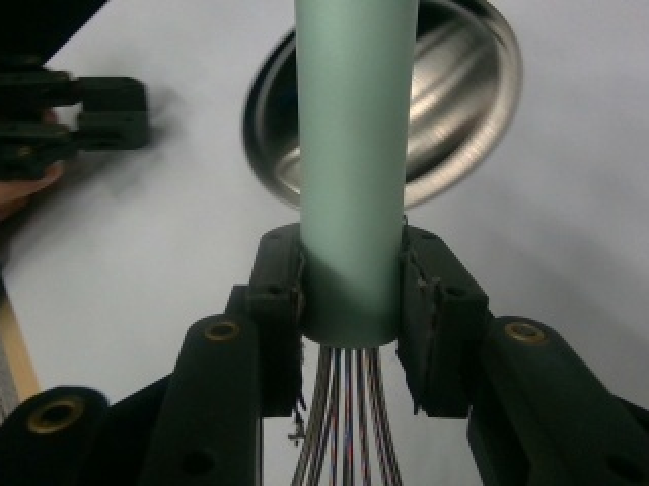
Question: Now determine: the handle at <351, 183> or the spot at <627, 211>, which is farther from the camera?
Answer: the spot at <627, 211>

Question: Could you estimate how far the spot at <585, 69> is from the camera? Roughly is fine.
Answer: 0.20 metres

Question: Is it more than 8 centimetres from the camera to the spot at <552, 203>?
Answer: yep

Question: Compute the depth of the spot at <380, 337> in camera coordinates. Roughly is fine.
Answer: 0.10 metres

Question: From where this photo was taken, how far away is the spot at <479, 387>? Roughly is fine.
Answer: 0.07 metres

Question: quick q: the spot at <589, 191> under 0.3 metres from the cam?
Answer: yep

